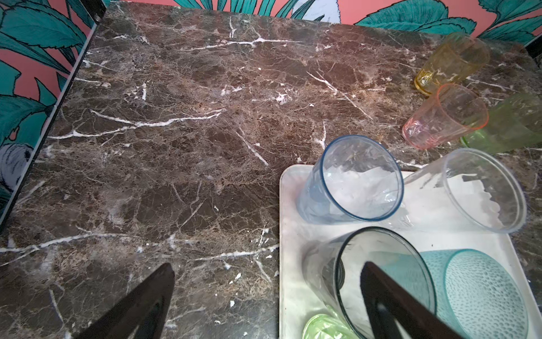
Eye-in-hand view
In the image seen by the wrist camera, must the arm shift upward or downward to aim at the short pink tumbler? up
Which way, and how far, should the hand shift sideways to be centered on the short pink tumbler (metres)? right: 0.290m
